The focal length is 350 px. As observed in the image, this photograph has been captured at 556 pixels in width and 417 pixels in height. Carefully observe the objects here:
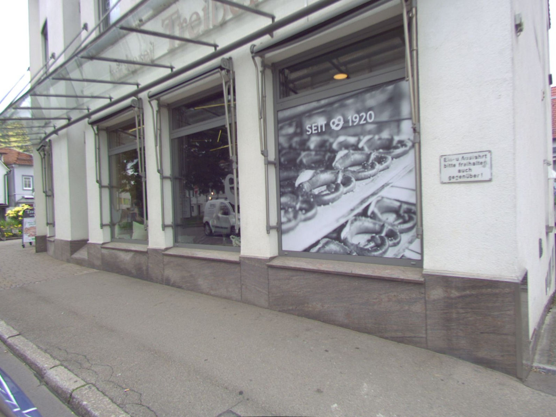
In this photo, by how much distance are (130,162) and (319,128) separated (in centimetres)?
539

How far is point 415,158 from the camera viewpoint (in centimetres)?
302

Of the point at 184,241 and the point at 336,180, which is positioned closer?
the point at 336,180

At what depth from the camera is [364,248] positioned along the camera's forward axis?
3.66 m

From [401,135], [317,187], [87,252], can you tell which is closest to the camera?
[401,135]

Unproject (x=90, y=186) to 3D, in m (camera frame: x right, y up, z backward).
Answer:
(-4.11, 0.47, -7.56)

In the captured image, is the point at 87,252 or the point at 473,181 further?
the point at 87,252

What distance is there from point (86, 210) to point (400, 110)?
281 inches

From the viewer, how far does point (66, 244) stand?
8516 mm

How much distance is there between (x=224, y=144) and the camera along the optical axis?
4.40 meters

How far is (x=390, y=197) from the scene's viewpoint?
138 inches

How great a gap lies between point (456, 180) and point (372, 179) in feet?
2.77

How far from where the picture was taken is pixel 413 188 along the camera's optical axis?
3.33m

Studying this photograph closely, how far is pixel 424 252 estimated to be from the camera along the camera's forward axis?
130 inches

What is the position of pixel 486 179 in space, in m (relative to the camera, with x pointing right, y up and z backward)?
(1.68, 0.23, -2.80)

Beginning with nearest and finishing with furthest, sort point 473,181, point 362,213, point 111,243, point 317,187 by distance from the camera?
point 473,181 → point 362,213 → point 317,187 → point 111,243

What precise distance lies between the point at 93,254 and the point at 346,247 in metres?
5.96

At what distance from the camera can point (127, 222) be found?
697 centimetres

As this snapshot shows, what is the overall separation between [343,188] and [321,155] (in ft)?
1.52

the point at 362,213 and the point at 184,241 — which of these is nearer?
the point at 362,213

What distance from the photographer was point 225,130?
452cm

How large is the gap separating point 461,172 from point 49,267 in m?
8.72

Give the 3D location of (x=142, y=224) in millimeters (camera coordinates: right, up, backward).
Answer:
(-2674, -302, -6835)
